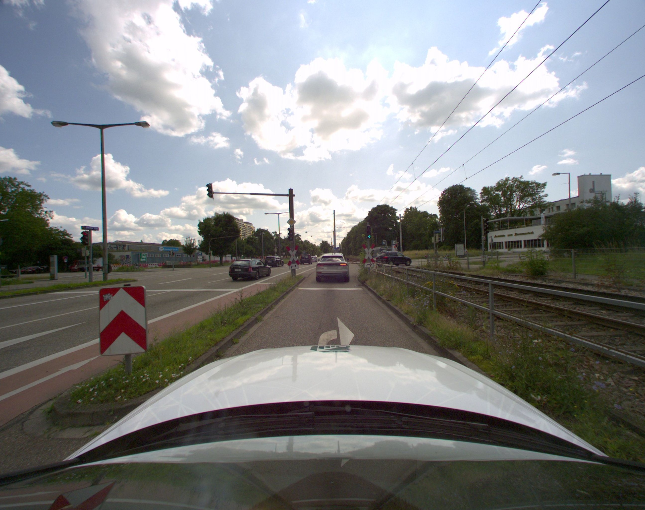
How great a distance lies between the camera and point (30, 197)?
44.8 meters

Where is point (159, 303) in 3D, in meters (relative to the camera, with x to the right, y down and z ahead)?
(-5.80, 1.70, 8.38)

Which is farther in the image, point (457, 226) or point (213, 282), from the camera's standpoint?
point (457, 226)

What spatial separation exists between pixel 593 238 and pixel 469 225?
45706 millimetres

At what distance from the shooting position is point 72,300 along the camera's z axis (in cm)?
923

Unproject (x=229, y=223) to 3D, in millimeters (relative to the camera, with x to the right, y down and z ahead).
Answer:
(-22001, -6763, 54324)

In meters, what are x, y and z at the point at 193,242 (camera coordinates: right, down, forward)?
(-31.42, -2.57, 56.87)

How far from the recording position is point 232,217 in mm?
53827

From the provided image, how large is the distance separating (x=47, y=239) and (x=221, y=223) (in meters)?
31.0

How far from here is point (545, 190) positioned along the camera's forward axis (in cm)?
5612

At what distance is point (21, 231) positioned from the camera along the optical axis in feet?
135

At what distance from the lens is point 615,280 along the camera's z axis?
8.88 meters

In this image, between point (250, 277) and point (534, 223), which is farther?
point (534, 223)

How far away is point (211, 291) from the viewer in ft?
37.0

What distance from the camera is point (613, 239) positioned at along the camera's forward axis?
48.5ft

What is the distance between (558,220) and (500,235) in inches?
1614

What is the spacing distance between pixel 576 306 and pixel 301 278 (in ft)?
39.8

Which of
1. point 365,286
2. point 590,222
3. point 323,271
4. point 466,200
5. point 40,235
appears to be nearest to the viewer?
point 365,286

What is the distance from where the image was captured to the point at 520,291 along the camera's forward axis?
341 inches

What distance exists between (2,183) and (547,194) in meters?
110

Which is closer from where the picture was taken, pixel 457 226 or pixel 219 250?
pixel 219 250

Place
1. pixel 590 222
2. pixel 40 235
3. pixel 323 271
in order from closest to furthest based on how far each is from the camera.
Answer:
pixel 323 271
pixel 590 222
pixel 40 235

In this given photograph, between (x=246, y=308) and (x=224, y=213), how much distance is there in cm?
5286
